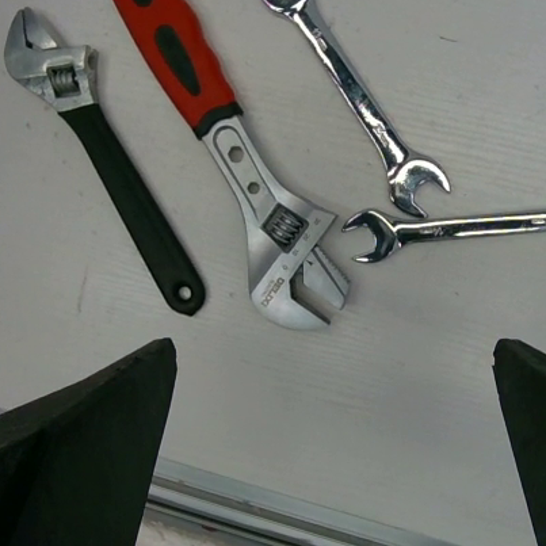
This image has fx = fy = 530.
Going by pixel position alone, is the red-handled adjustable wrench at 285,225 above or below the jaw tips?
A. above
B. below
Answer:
A. above
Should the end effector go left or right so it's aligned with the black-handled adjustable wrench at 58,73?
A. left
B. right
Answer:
A. left
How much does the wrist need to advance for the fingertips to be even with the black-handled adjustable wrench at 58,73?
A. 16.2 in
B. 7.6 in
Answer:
B. 7.6 in
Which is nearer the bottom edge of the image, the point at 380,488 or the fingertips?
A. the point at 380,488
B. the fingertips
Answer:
A. the point at 380,488
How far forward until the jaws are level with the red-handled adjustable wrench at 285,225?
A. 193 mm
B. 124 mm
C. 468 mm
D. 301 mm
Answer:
B. 124 mm
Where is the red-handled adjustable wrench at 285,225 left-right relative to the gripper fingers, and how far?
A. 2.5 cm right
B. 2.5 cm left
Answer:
B. 2.5 cm left
